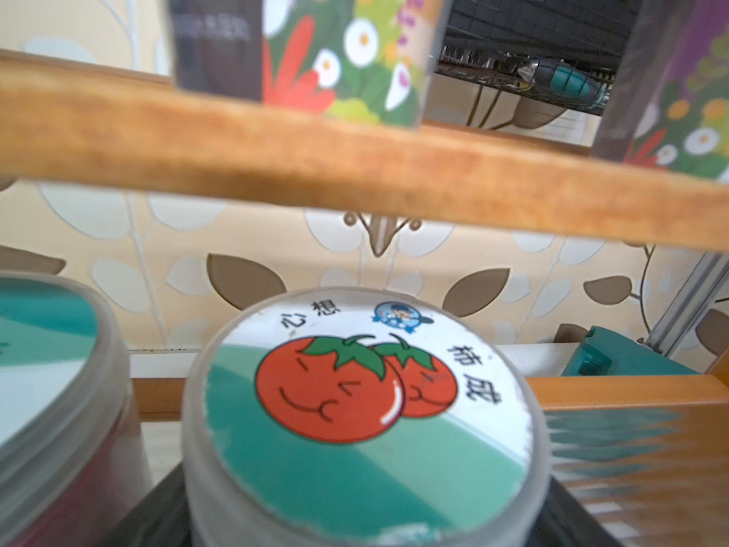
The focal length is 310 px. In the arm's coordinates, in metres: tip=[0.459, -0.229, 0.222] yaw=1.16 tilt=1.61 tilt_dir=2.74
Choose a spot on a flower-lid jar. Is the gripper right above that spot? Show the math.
Flower-lid jar: at (1, 375)
Going straight down, the gripper lands at: (360, 452)
Error right in the image ~ -0.078 m
Error up in the image ~ -0.016 m, ignoring height (the point only appears above the landing spot because of the viewpoint)
Image right, in the arm's axes = (cos(yaw), sin(yaw)) = (cos(1.16), sin(1.16)) = (0.399, 0.917)
Image up, in the arm's axes = (-sin(yaw), cos(yaw)) = (-0.917, 0.399)
Move = error right * image right + error up * image up = -0.078 * (0.399, 0.917) + (-0.016) * (-0.917, 0.399) = (-0.016, -0.078) m
Target = tip + move = (0.459, -0.229) + (-0.016, -0.078) = (0.443, -0.307) m
Length of the move = sqrt((-0.016)**2 + (-0.078)**2) = 0.080 m
Lined up (within 0.02 m)? 0.080 >= 0.02, so no
